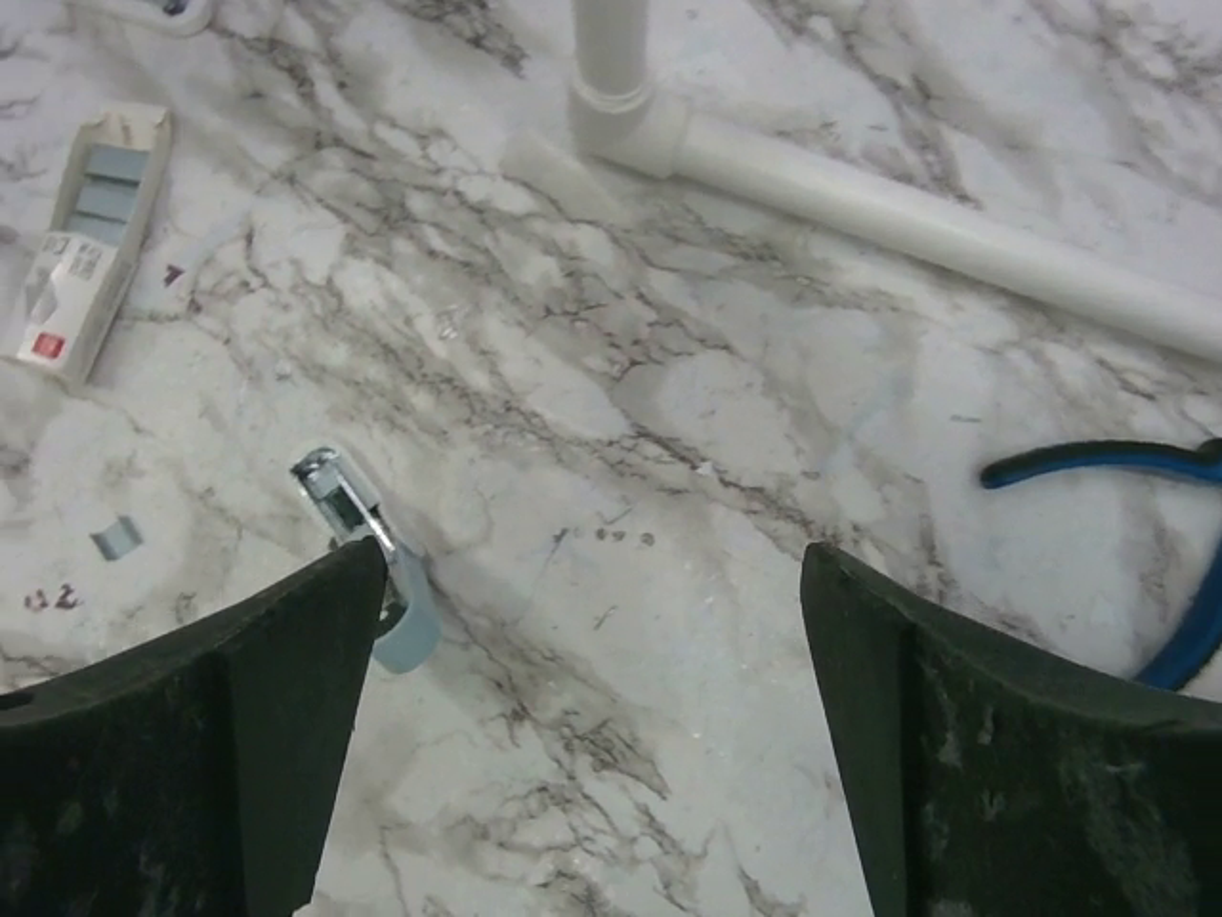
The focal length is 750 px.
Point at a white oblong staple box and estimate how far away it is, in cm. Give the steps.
Position in the image: (79, 281)
Edge pixels: (52, 223), (138, 254)
Span in pixels = √((138 - 52)² + (254 - 223)²) = 91 px
Real span ≈ 3.4 cm
Distance = focal length × real span / span in pixels = 750 × 3.4 / 91 = 28.0 cm
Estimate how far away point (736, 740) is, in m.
0.299
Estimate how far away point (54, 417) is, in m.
0.299
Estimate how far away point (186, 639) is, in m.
0.097
